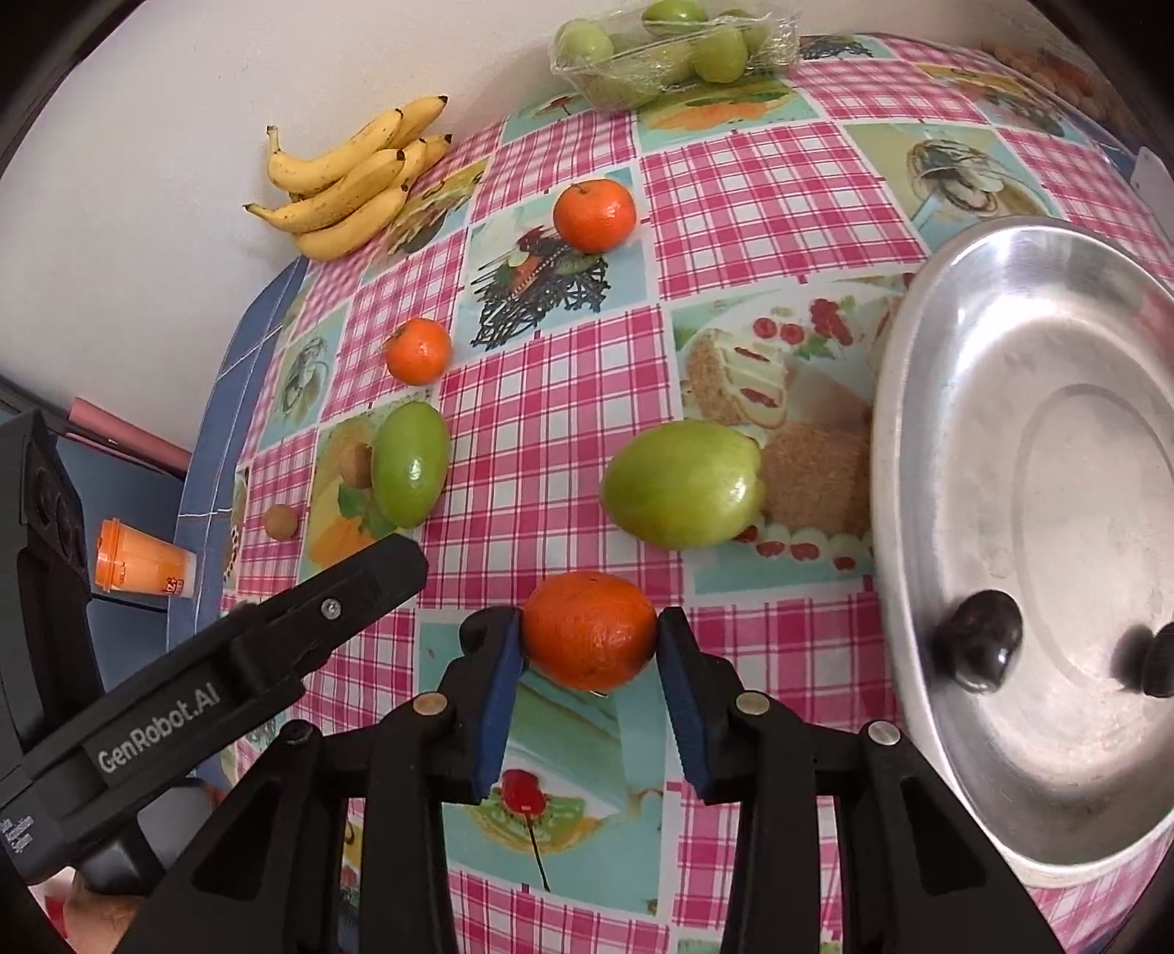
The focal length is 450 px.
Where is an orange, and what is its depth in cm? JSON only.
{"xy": [588, 630], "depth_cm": 11.0}
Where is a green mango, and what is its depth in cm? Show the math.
Pixel: (682, 483)
Endpoints: (675, 421), (687, 550)
Size in the image = sqrt((687 - 675)^2 + (550 - 421)^2) = 130 px
Actual size: about 3.8 cm
Depth = focal length * actual size / size in the image = 450 * 3.8 / 130 = 13.2 cm
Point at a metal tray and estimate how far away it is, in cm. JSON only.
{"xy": [910, 410], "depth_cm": 10.2}
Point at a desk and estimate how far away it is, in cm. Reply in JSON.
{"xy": [734, 219], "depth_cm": 17.4}
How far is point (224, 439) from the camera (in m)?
0.411
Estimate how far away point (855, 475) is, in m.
0.129
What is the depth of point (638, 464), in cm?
13.0
